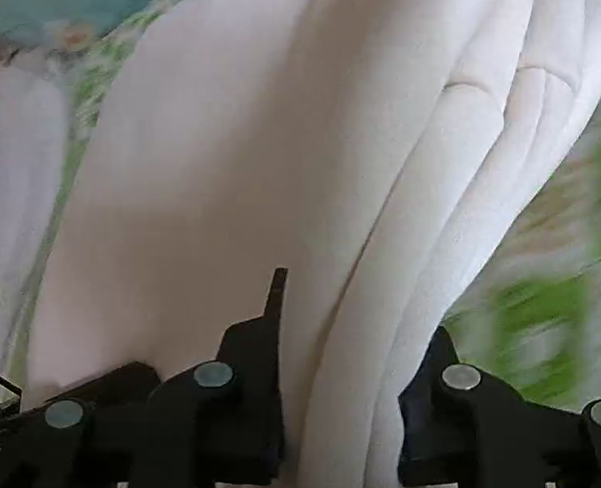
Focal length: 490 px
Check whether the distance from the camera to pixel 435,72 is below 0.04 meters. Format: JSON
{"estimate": false}
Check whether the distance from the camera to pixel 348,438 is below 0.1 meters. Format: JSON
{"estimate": true}
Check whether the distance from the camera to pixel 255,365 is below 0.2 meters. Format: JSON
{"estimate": true}
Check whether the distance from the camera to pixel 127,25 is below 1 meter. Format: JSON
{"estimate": true}
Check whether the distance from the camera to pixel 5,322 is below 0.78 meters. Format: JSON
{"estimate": true}
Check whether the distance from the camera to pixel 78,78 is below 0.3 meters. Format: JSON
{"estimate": false}
